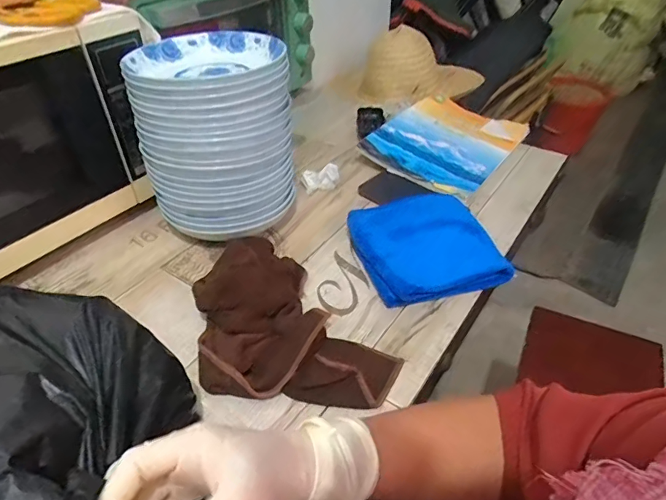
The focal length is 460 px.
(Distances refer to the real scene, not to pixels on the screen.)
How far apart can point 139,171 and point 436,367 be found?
1.554 feet

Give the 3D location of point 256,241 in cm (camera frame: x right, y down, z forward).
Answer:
(-9.5, -1.1, 56.6)

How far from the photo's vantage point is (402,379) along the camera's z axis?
1.551 ft

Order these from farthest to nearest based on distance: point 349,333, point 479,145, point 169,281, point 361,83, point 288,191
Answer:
point 361,83, point 479,145, point 288,191, point 169,281, point 349,333

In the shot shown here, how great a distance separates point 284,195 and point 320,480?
0.41m

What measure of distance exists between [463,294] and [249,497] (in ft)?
1.21

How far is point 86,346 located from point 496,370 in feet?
4.33

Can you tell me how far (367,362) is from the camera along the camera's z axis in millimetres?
480

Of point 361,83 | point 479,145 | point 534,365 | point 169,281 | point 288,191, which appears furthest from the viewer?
point 361,83

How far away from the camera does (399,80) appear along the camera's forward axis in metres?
1.09

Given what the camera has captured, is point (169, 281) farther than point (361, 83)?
No

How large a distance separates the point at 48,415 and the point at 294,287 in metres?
0.30

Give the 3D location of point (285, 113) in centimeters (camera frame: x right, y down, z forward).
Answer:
(-5.9, -17.1, 57.3)

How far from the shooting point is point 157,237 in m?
0.66

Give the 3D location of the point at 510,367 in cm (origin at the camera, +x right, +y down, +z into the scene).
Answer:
(54.8, 36.3, 141.4)

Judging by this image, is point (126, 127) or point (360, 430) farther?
point (126, 127)

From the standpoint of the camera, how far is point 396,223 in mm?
627

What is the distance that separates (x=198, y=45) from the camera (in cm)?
61.7

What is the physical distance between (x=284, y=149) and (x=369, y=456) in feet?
1.33

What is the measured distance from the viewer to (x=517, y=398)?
1.238ft

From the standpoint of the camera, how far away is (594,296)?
1524mm

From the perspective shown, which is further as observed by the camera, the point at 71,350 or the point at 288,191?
the point at 288,191

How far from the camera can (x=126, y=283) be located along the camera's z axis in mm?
596
